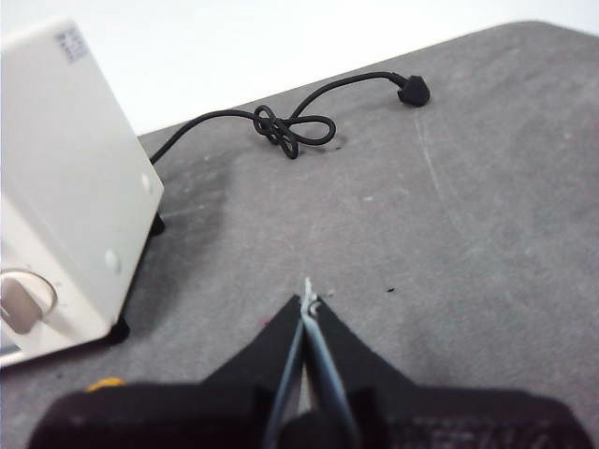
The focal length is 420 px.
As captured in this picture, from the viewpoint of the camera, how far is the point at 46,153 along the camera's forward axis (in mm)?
265

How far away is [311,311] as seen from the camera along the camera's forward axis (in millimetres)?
114

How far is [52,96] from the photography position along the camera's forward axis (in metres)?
0.290

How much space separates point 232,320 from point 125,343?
8.4cm

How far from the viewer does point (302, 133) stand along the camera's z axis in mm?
549

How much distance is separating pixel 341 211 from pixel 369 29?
446 mm

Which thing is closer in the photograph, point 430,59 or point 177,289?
point 177,289

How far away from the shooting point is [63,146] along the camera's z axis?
0.939 feet

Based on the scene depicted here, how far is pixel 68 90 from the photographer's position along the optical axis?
0.313m

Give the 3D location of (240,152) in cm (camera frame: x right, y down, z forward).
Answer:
(-9.0, -9.6, 56.5)

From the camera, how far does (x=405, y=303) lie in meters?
0.277

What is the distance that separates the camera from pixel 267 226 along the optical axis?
1.301 ft

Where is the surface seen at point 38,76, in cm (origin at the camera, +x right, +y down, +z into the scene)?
(-17.8, -9.8, 28.1)

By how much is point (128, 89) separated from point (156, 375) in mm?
570

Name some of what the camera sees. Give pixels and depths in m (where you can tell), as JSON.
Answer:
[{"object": "plug", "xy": [412, 92], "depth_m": 0.511}, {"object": "table", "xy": [487, 207], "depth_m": 0.333}, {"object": "corn", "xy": [106, 383]}, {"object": "black cord", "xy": [291, 126]}]

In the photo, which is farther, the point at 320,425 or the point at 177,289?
the point at 177,289

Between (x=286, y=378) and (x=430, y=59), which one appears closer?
(x=286, y=378)

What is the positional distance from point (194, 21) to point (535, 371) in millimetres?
661
